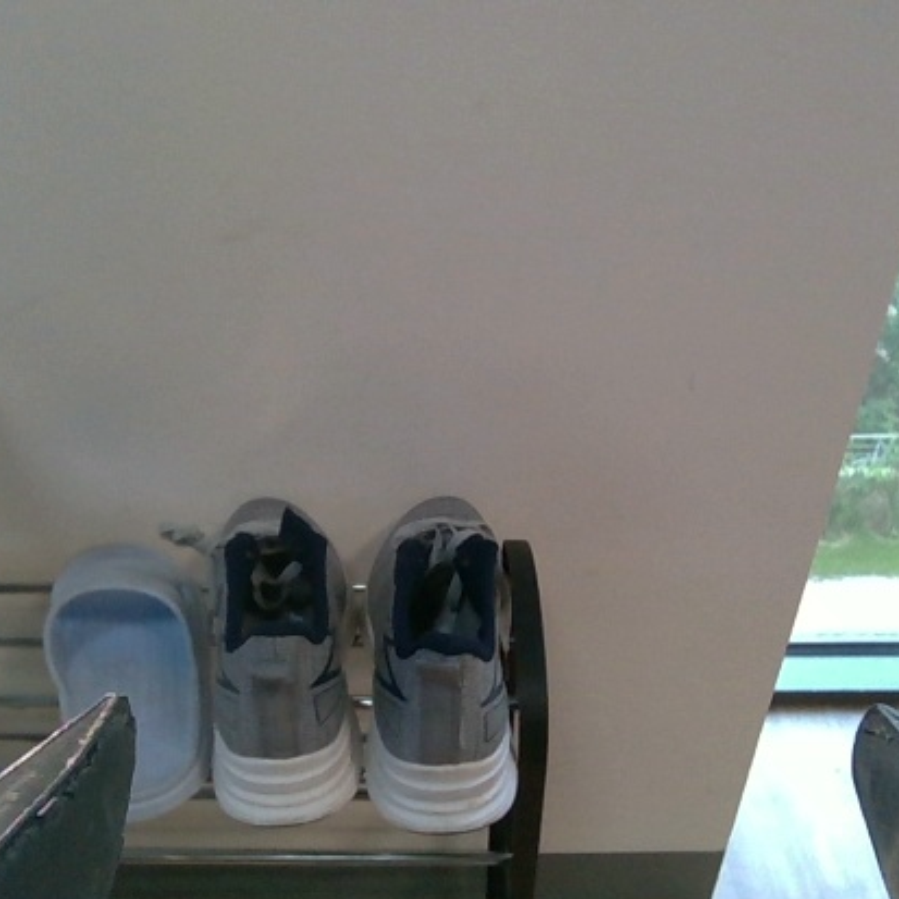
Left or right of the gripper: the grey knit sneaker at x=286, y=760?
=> left
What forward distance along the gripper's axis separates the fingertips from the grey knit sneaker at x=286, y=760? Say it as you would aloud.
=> twelve inches
